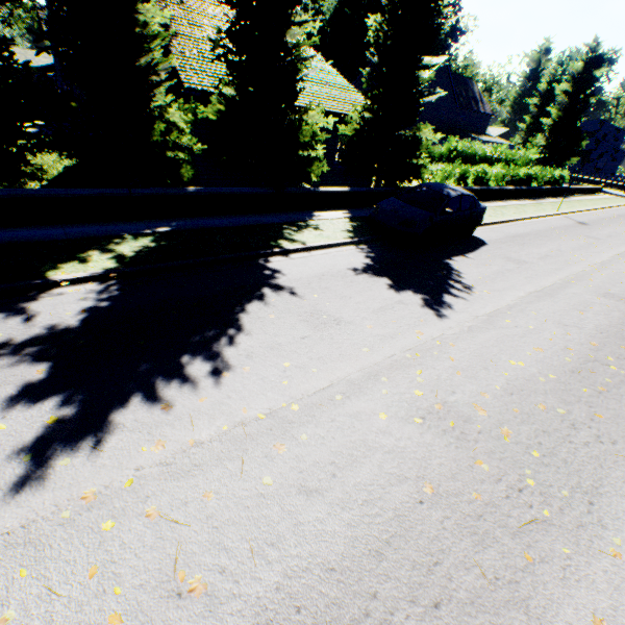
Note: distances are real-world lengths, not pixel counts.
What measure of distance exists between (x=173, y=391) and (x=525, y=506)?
4.05 meters

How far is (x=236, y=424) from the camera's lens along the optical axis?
12.5 ft

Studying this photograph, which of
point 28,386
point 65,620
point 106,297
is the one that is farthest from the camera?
point 106,297

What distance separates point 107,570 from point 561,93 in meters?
61.8

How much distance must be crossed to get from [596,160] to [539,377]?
256 feet

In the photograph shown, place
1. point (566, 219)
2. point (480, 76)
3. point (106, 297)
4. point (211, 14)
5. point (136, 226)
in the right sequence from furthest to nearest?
point (480, 76) → point (566, 219) → point (211, 14) → point (136, 226) → point (106, 297)

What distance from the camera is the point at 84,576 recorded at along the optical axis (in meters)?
2.48

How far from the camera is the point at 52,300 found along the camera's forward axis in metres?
5.51

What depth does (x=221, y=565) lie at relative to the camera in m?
2.63

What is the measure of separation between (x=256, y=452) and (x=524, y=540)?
266 centimetres

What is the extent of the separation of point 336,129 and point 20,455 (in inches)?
684

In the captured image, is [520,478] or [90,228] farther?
[90,228]

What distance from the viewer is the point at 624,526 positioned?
331 centimetres

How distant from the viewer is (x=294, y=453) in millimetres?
3565

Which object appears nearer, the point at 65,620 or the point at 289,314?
the point at 65,620

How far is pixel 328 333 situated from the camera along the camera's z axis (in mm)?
5626

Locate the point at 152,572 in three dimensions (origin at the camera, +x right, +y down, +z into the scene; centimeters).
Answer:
(-120, 196, 254)

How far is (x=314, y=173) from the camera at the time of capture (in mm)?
12492

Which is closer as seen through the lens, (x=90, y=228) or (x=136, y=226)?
(x=90, y=228)

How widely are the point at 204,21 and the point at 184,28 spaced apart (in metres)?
1.30

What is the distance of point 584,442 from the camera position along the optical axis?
13.8 ft

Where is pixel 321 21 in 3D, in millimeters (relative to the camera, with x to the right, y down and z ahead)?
(1435, -44094, 50087)

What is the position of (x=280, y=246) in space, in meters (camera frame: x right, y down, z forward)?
(-0.82, -1.73, 8.73)
